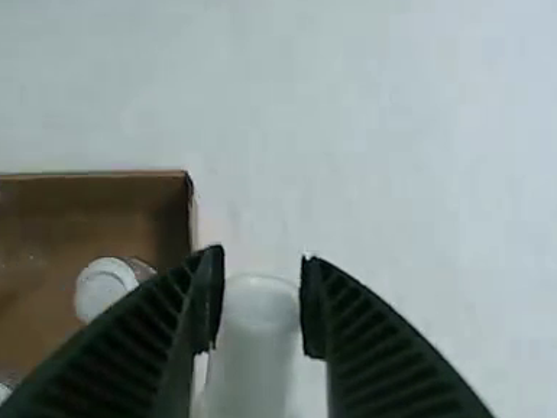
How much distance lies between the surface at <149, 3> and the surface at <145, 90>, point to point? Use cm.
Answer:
6.7 cm
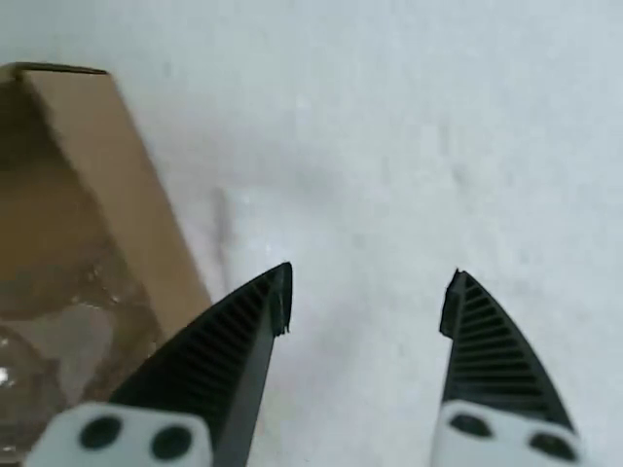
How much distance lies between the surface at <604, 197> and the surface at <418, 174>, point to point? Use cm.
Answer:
6.9 cm
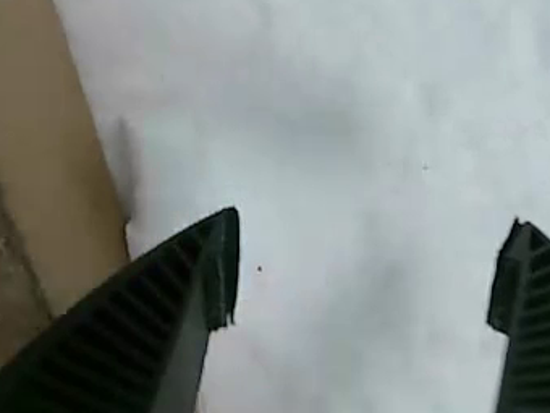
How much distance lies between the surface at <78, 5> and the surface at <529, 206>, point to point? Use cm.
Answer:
10.3 cm
